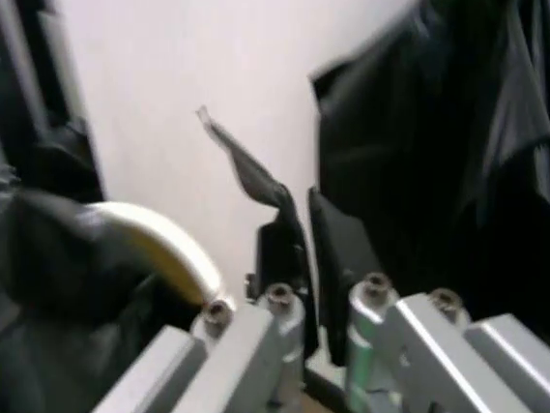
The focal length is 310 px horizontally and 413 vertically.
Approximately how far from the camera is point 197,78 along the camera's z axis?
0.510m

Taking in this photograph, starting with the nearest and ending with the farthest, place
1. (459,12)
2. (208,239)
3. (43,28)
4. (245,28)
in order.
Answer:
(459,12) < (245,28) < (208,239) < (43,28)

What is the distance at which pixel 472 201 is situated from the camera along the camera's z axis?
0.280 m

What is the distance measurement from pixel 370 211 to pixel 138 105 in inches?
18.93

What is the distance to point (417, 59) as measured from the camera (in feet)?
0.984

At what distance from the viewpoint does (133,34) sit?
0.556m

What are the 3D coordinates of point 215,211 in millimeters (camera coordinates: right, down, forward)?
(-115, 7, 597)

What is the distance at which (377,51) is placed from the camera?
0.314 m

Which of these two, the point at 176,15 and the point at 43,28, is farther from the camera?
the point at 43,28

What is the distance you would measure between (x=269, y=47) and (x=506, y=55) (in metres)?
0.269

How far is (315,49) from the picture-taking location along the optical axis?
0.394m

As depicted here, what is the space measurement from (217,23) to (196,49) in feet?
0.179

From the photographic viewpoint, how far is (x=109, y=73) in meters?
0.627

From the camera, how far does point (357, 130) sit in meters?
0.330

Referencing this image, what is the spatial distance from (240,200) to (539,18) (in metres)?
0.421

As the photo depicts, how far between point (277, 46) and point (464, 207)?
26.8 centimetres

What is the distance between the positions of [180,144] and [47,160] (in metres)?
0.519

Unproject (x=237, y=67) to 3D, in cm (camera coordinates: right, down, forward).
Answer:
(-5.6, -15.4, 46.3)

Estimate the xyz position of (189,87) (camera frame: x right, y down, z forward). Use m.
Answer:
(-0.144, -0.150, 0.524)

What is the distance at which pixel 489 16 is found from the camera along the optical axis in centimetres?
26.2

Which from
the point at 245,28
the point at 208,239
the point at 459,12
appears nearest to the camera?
the point at 459,12

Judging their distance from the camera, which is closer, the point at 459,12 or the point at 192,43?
the point at 459,12
